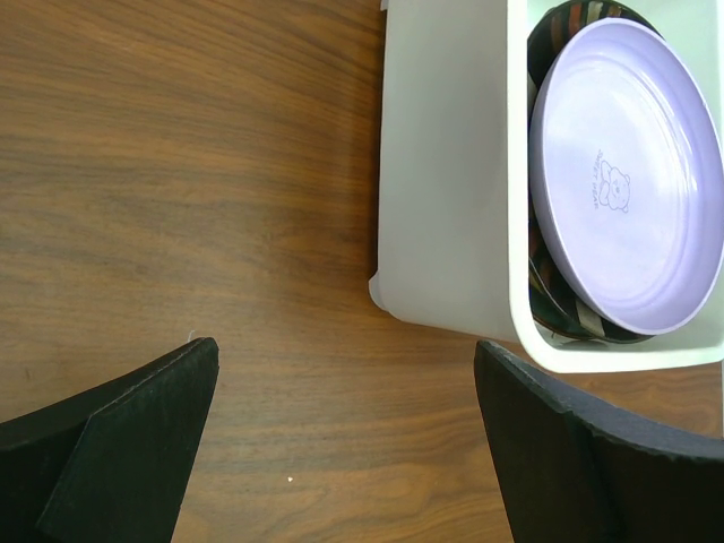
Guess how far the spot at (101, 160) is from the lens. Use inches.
10.3 inches from the camera.

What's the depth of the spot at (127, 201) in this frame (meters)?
The spot at (127, 201) sits about 0.268 meters away.

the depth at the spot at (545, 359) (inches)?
Its depth is about 8.5 inches.

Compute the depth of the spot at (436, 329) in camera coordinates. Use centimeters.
The spot at (436, 329) sits about 39.8 centimeters away.

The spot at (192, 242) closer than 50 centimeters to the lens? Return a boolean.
True

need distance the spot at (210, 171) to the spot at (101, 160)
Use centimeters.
6.4 centimeters or so.

